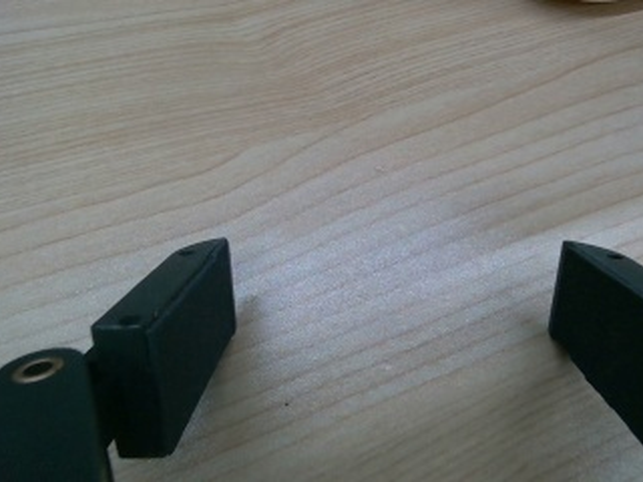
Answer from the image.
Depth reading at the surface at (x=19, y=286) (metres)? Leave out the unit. 0.116
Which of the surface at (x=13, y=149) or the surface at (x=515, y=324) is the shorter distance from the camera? surface at (x=515, y=324)
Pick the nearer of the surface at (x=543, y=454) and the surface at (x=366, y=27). surface at (x=543, y=454)
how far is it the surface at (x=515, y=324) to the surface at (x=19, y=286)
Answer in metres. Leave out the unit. 0.125
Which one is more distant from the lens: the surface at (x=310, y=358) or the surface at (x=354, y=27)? surface at (x=354, y=27)
